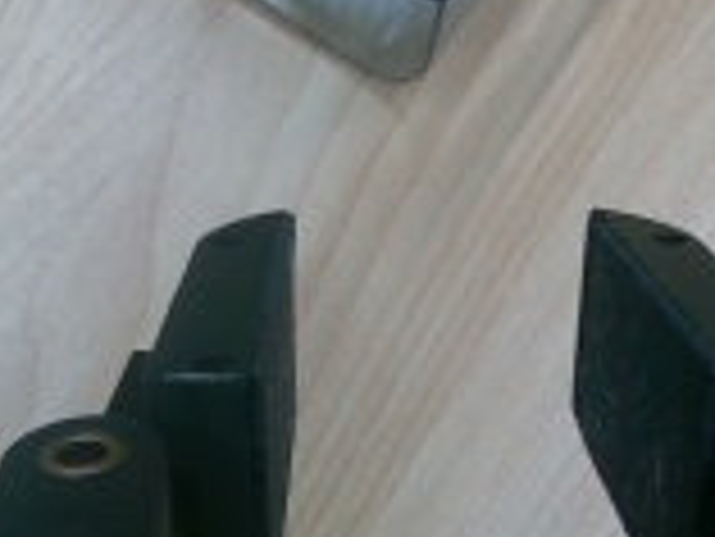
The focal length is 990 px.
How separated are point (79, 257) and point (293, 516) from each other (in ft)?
0.23

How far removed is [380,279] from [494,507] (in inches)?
2.09

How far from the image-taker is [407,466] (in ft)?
0.66

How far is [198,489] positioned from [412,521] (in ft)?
0.41

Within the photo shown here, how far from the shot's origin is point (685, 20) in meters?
0.23

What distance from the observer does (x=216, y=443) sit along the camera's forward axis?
81 millimetres

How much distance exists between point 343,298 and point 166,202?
1.71 inches

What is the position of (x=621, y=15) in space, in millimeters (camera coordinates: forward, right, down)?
(230, 61, -58)

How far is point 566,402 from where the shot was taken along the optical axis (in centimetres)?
20.6

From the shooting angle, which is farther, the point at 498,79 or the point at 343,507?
the point at 498,79

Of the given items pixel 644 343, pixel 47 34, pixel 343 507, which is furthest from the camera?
pixel 47 34

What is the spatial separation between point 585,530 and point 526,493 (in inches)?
0.55

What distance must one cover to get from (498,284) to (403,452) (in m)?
0.04

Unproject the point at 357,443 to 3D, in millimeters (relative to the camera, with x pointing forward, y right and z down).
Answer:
(202, 0, 36)

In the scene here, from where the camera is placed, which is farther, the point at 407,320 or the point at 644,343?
the point at 407,320

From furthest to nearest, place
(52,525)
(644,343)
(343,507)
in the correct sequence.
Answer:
(343,507) > (644,343) > (52,525)

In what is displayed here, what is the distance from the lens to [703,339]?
0.266 feet

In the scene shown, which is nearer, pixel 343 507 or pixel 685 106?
pixel 343 507

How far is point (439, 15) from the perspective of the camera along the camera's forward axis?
18.3 cm

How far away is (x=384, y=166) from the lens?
21.8 centimetres

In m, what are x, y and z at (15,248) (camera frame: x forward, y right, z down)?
(0.210, -0.072, -0.004)

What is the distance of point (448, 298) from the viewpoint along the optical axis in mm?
211

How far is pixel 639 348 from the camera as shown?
0.09m
